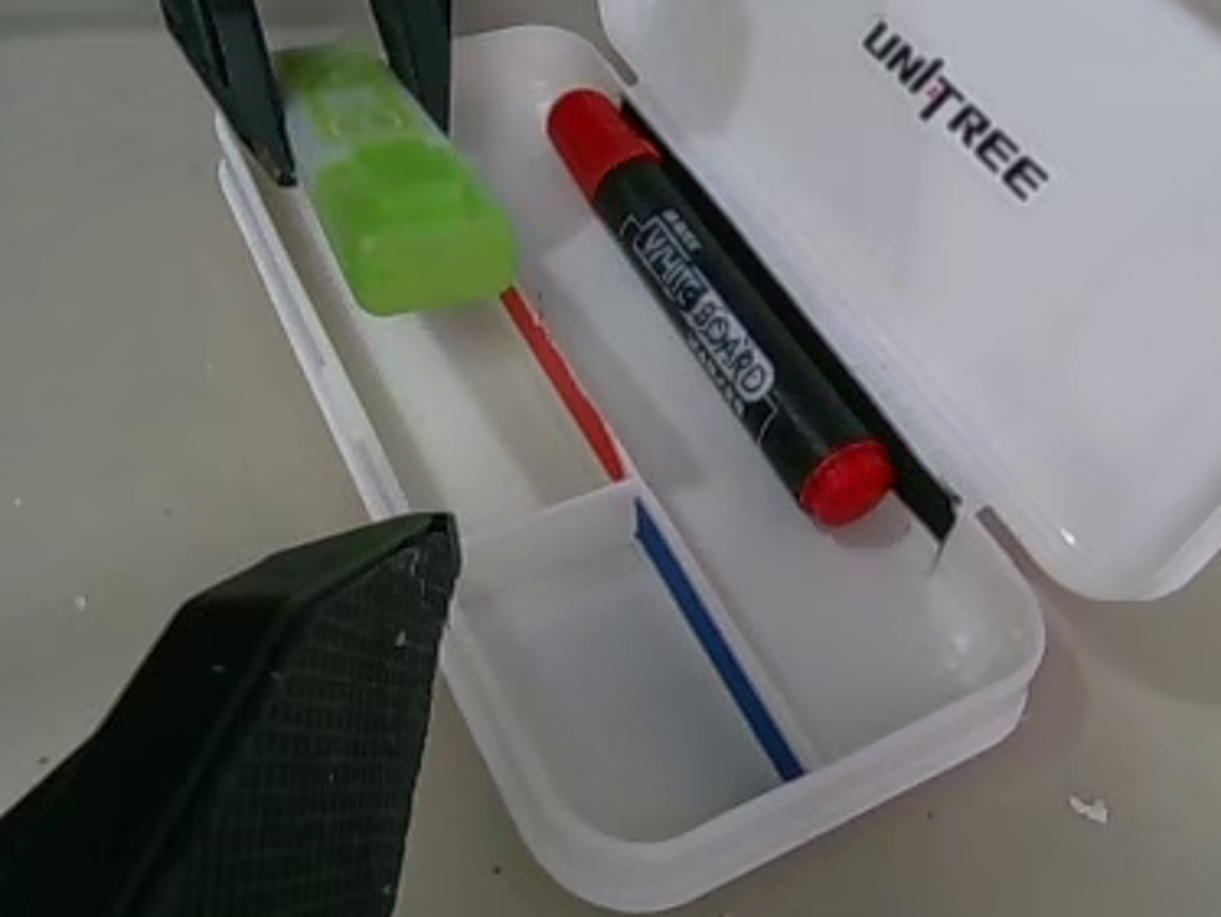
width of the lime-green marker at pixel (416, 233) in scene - 0.03 metres
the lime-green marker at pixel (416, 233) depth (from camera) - 0.24 metres
